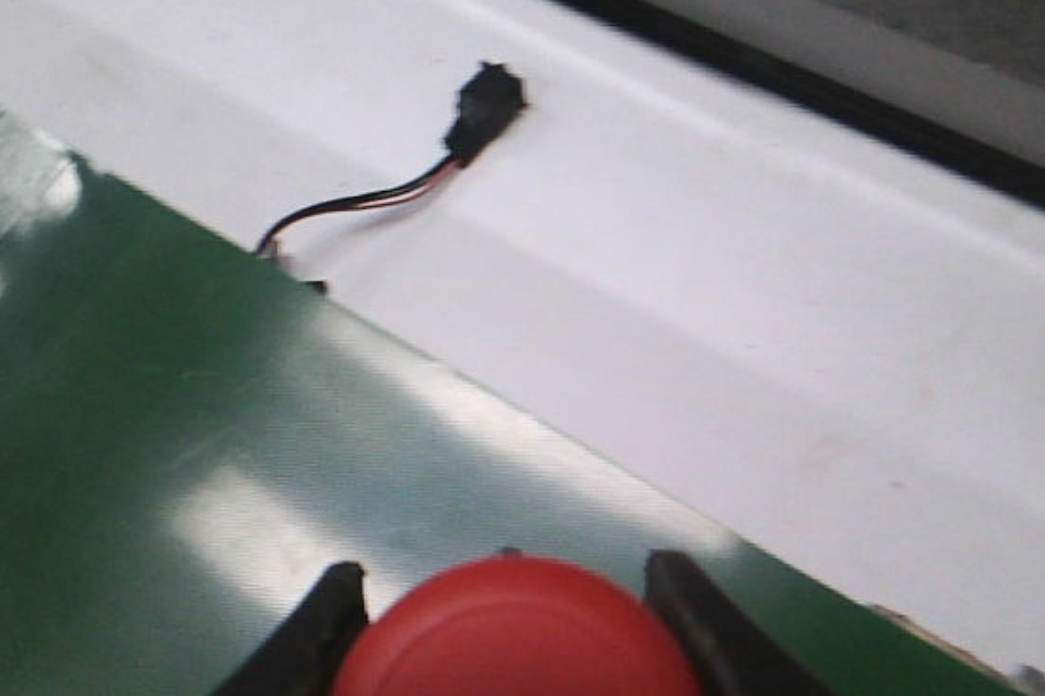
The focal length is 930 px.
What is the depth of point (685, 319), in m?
0.323
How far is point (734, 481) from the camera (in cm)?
29.6
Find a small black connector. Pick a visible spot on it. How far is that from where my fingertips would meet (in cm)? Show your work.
Where the fingertips would meet: at (524, 631), depth ≈ 11.7 cm
Small black connector: at (493, 97), depth ≈ 35.6 cm
Ahead = object depth − fingertip depth = 35.6 − 11.7 = 23.9 cm
Right of the fingertips ≈ -0.6 cm
Down from the fingertips ≈ -13.9 cm
Distance = √(ahead² + right² + down²) = √(23.9² + (-0.6)² + (-13.9)²) = 27.7 cm
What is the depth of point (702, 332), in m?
0.320
